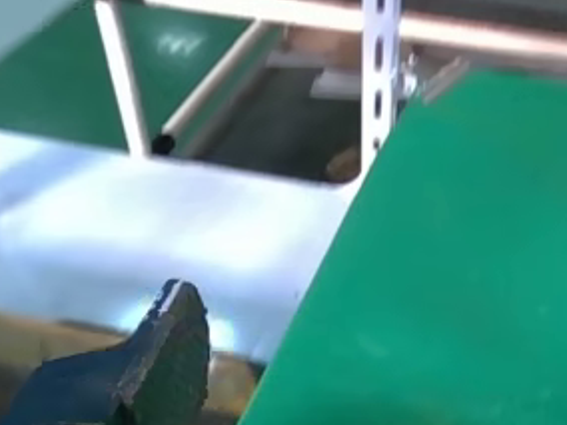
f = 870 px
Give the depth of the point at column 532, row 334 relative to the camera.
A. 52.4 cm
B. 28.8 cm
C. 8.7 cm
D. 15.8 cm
A
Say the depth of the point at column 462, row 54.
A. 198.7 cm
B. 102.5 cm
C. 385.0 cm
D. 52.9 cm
B
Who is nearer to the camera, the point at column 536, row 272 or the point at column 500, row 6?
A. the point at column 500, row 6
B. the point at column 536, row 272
B
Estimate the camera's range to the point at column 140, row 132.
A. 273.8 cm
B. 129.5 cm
B
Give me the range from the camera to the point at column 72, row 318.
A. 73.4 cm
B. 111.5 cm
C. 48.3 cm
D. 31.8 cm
A
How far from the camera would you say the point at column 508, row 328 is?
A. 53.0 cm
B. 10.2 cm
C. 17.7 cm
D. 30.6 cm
A
